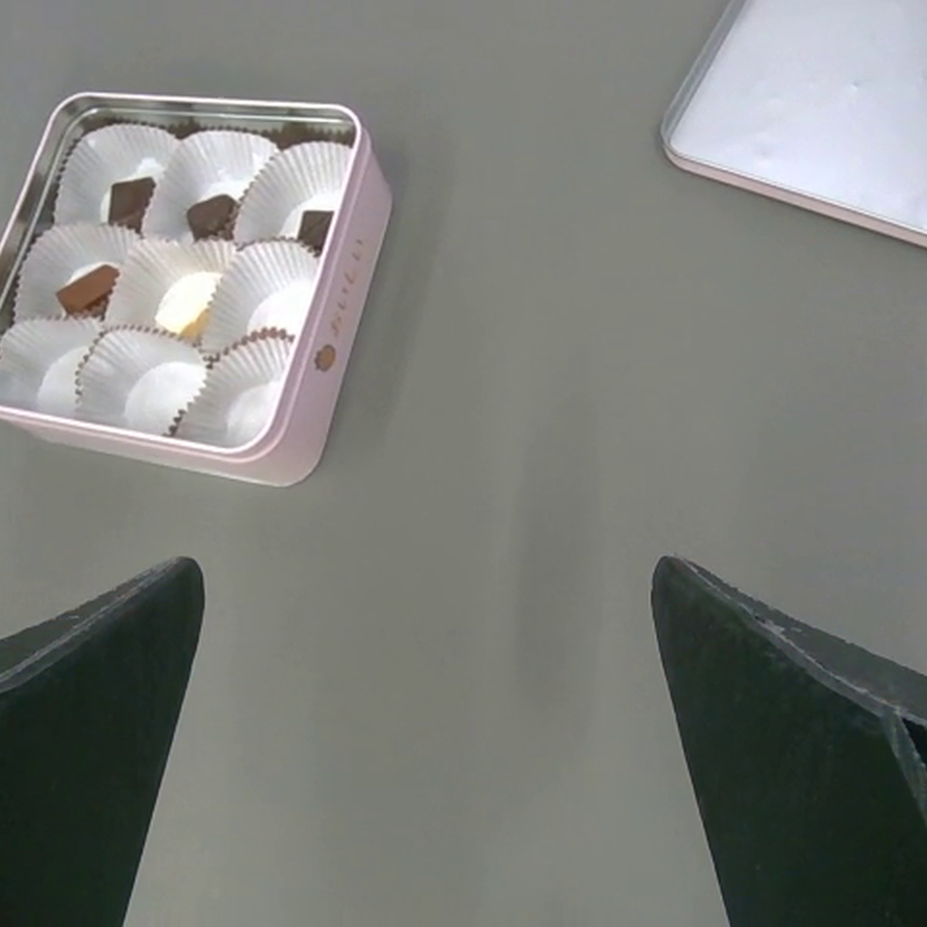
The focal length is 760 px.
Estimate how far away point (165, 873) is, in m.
0.33
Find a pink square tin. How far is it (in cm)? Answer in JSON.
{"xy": [333, 327], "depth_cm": 36.2}
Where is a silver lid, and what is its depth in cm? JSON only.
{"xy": [868, 116], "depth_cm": 36.3}
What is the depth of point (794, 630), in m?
0.10
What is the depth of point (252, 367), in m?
0.37
